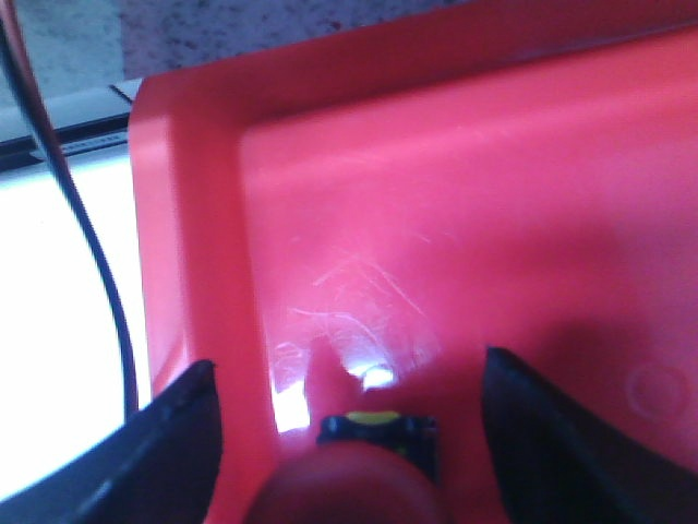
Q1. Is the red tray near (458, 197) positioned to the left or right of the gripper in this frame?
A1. right

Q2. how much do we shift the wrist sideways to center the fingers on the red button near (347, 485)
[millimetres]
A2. 3 mm left

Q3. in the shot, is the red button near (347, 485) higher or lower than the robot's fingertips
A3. lower

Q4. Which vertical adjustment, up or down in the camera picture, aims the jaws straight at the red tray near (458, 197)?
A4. up

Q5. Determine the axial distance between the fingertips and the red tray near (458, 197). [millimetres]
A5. ~69 mm

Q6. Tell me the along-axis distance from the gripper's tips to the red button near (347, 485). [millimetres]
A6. ~7 mm

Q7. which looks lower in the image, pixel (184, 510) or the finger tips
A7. pixel (184, 510)

